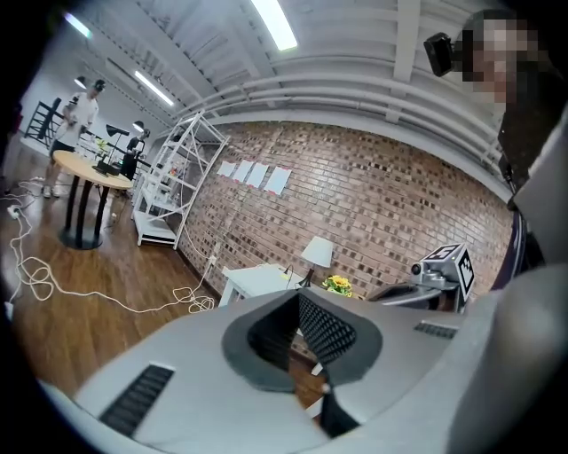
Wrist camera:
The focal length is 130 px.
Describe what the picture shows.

A wide-angle view past a grey gripper shows a room with a brick wall, a wooden floor, a white table with a lamp and yellow flowers, and people nearby.

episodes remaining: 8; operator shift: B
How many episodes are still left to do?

8 episodes

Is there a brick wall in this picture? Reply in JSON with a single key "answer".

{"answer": "yes"}

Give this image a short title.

Gripper view of a brick-walled workspace

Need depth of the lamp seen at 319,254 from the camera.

3 ft.

